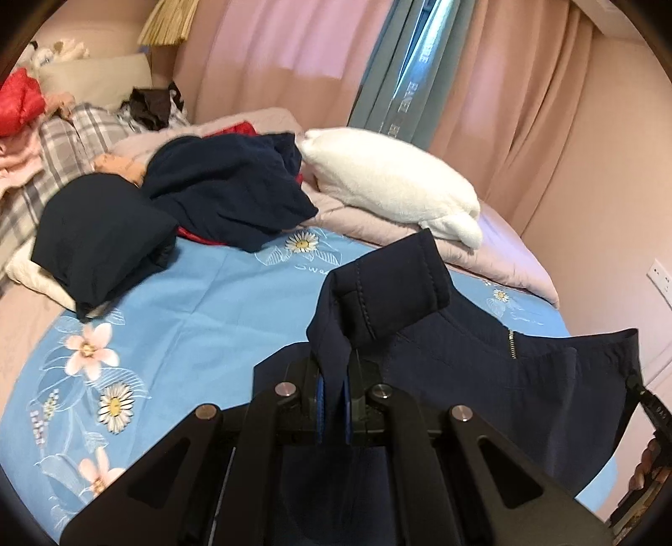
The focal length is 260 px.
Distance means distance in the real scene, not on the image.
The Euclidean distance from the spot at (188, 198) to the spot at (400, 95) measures 111.0 cm.
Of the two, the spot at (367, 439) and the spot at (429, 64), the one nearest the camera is the spot at (367, 439).
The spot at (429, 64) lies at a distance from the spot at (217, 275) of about 127.4 cm.
